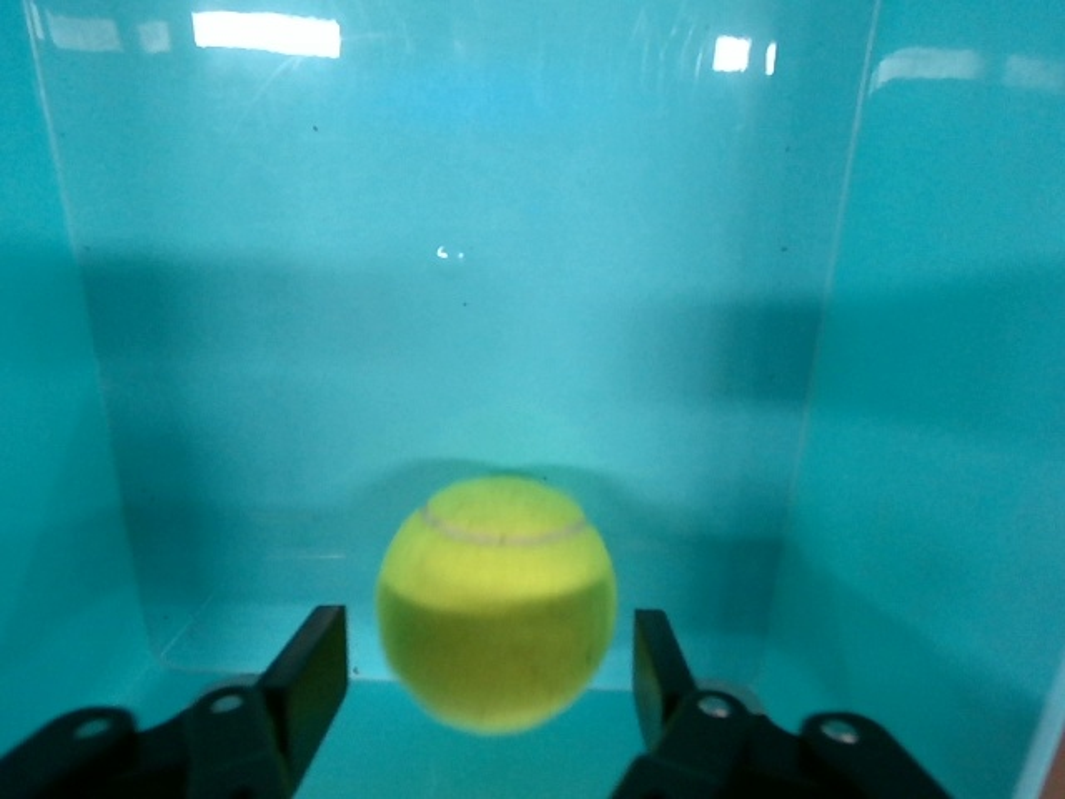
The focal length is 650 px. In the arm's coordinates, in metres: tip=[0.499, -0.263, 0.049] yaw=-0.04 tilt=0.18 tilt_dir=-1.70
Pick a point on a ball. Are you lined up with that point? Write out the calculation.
Ball: at (495, 605)
Where the gripper would land: (496, 612)
Gap right in the picture ≈ -0.001 m
Gap up in the picture ≈ 0.002 m
Picture right, in the arm's axes = (cos(yaw), sin(yaw)) = (cos(-0.04), sin(-0.04)) = (0.999, -0.040)
Picture up, in the arm's axes = (-sin(yaw), cos(yaw)) = (0.040, 0.999)
Move = gap right × picture right + gap up × picture up = -0.001 × (0.999, -0.040) + 0.002 × (0.040, 0.999) = (-0.001, 0.002) m
New position = tip + move = (0.499, -0.263) + (-0.001, 0.002) = (0.498, -0.261) m
Length of the move = √((-0.001)² + 0.002²) = 0.002 m
Lined up (within 0.02 m)? 0.002 < 0.02, so yes
